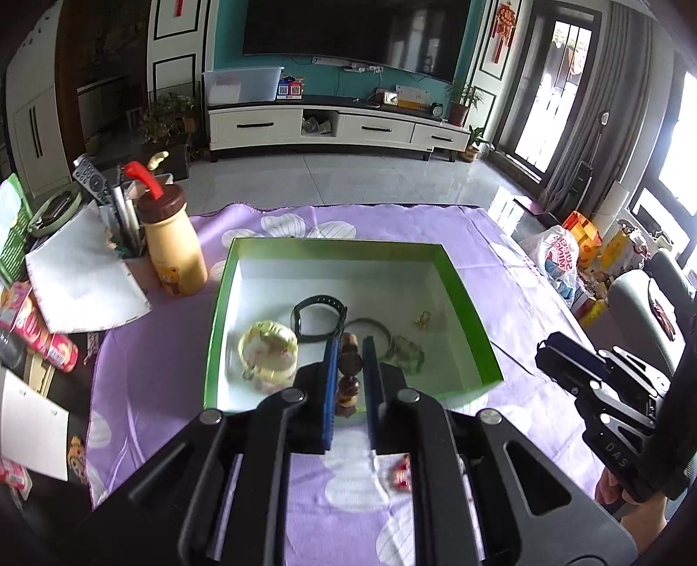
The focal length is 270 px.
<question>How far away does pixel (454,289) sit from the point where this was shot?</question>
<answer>~0.321m</answer>
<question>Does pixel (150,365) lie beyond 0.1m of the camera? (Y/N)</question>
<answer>Y</answer>
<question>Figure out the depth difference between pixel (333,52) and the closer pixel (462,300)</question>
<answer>~1.082m</answer>
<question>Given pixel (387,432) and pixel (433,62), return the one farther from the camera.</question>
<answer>pixel (433,62)</answer>
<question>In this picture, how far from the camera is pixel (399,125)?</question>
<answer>~1.717m</answer>
